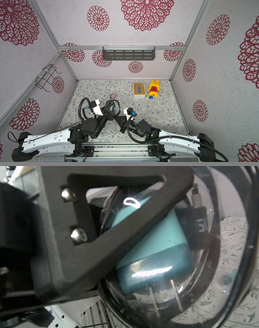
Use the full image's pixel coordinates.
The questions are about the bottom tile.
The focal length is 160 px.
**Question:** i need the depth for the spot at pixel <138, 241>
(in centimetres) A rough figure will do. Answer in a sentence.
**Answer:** From where the picture was taken, the spot at pixel <138, 241> is about 8 centimetres away.

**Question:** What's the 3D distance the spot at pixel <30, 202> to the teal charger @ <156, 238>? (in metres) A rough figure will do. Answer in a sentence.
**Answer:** A straight line from the spot at pixel <30, 202> to the teal charger @ <156, 238> would be 0.06 metres long.

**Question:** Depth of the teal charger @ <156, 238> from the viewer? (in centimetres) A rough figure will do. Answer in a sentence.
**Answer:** The camera is separated from the teal charger @ <156, 238> by 8 centimetres.

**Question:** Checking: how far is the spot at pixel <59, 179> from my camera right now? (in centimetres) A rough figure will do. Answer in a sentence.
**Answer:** The distance between the lens and the spot at pixel <59, 179> is 8 centimetres.

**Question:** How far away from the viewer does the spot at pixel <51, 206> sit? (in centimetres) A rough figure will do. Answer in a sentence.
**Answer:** From where the picture was taken, the spot at pixel <51, 206> is about 8 centimetres away.

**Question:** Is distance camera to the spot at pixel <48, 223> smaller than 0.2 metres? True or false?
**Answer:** true

